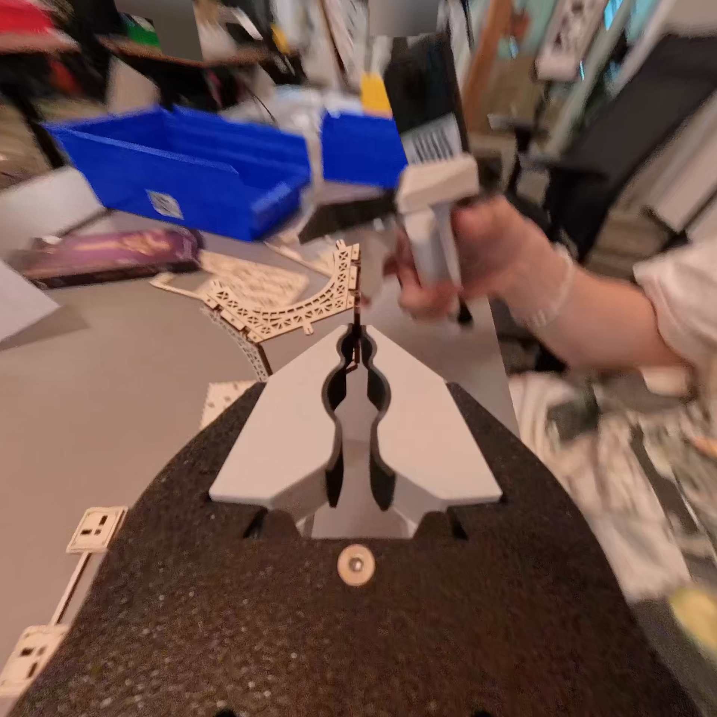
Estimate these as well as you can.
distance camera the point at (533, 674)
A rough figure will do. 0.04m
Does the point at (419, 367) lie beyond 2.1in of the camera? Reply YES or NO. YES
